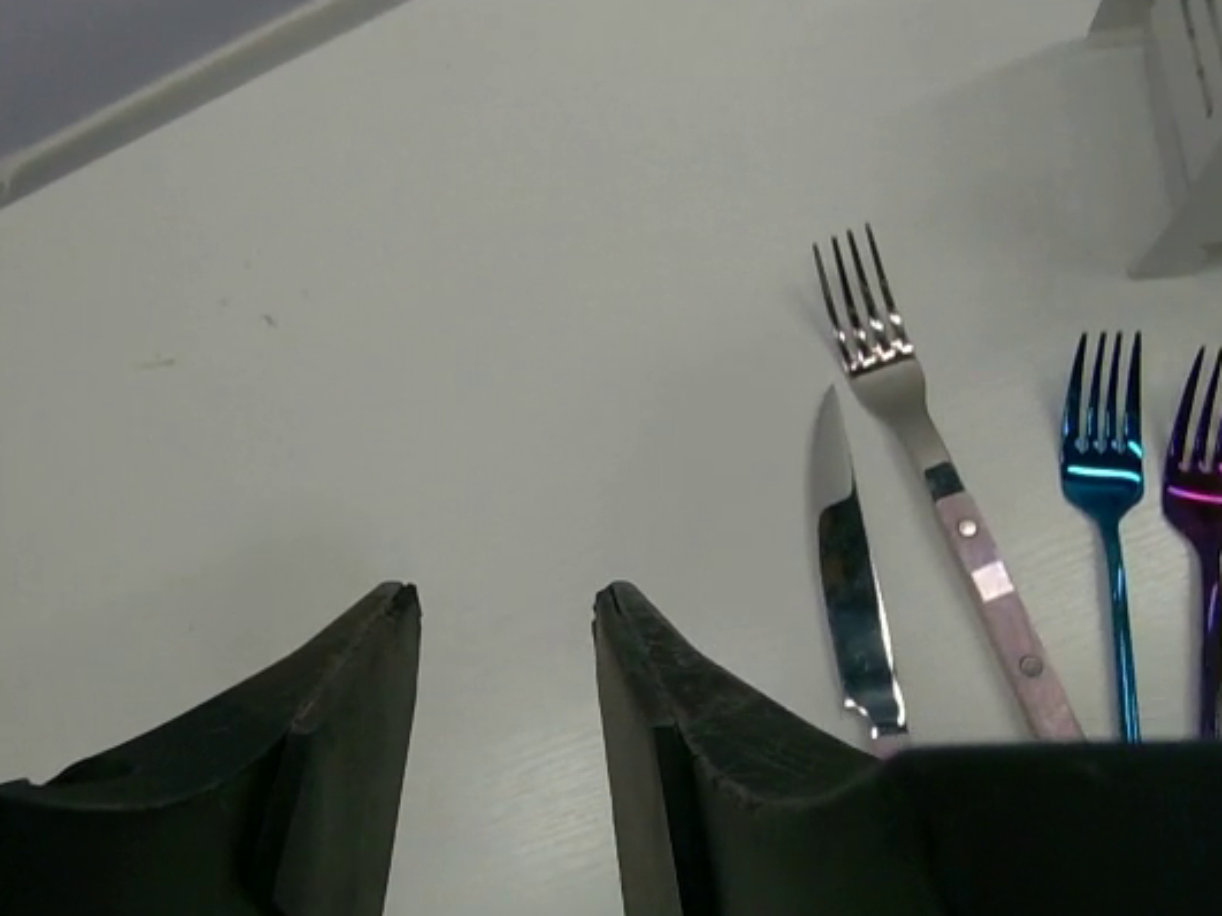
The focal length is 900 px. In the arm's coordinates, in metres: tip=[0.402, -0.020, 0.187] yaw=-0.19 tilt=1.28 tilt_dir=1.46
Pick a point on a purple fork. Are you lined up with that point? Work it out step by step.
Purple fork: at (1207, 486)
Where the gripper would land if lowered vertically: (654, 721)
Error right in the picture ~ 0.179 m
Error up in the picture ~ 0.064 m
Picture right, in the arm's axes = (cos(yaw), sin(yaw)) = (cos(-0.19), sin(-0.19)) = (0.982, -0.189)
Picture up, in the arm's axes = (-sin(yaw), cos(yaw)) = (0.189, 0.982)
Move = error right * picture right + error up * picture up = 0.179 * (0.982, -0.189) + 0.064 * (0.189, 0.982) = (0.188, 0.029) m
Target = tip + move = (0.402, -0.020) + (0.188, 0.029) = (0.590, 0.009) m
Length of the move = sqrt(0.188**2 + 0.029**2) = 0.190 m
Lined up (within 0.02 m)? 0.190 >= 0.02, so no
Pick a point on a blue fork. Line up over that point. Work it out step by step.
Blue fork: at (1098, 436)
Where the gripper would land if lowered vertically: (654, 721)
Error right in the picture ~ 0.153 m
Error up in the picture ~ 0.084 m
Picture right, in the arm's axes = (cos(yaw), sin(yaw)) = (cos(-0.19), sin(-0.19)) = (0.982, -0.189)
Picture up, in the arm's axes = (-sin(yaw), cos(yaw)) = (0.189, 0.982)
Move = error right * picture right + error up * picture up = 0.153 * (0.982, -0.189) + 0.084 * (0.189, 0.982) = (0.166, 0.054) m
Target = tip + move = (0.402, -0.020) + (0.166, 0.054) = (0.568, 0.034) m
Length of the move = sqrt(0.166**2 + 0.054**2) = 0.175 m
Lined up already (within 0.02 m)? 0.175 >= 0.02, so no
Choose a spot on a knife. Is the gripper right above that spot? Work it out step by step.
Knife: at (848, 578)
Where the gripper would land if lowered vertically: (654, 721)
Error right in the picture ~ 0.068 m
Error up in the picture ~ 0.044 m
Picture right, in the arm's axes = (cos(yaw), sin(yaw)) = (cos(-0.19), sin(-0.19)) = (0.982, -0.189)
Picture up, in the arm's axes = (-sin(yaw), cos(yaw)) = (0.189, 0.982)
Move = error right * picture right + error up * picture up = 0.068 * (0.982, -0.189) + 0.044 * (0.189, 0.982) = (0.075, 0.030) m
Target = tip + move = (0.402, -0.020) + (0.075, 0.030) = (0.477, 0.010) m
Length of the move = sqrt(0.075**2 + 0.030**2) = 0.081 m
Lined up (within 0.02 m)? 0.081 >= 0.02, so no
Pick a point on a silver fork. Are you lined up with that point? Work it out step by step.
Silver fork: at (880, 360)
Where the gripper would land if lowered vertically: (654, 721)
Error right in the picture ~ 0.090 m
Error up in the picture ~ 0.122 m
Picture right, in the arm's axes = (cos(yaw), sin(yaw)) = (cos(-0.19), sin(-0.19)) = (0.982, -0.189)
Picture up, in the arm's axes = (-sin(yaw), cos(yaw)) = (0.189, 0.982)
Move = error right * picture right + error up * picture up = 0.090 * (0.982, -0.189) + 0.122 * (0.189, 0.982) = (0.111, 0.103) m
Target = tip + move = (0.402, -0.020) + (0.111, 0.103) = (0.513, 0.083) m
Length of the move = sqrt(0.111**2 + 0.103**2) = 0.151 m
Lined up (within 0.02 m)? 0.151 >= 0.02, so no
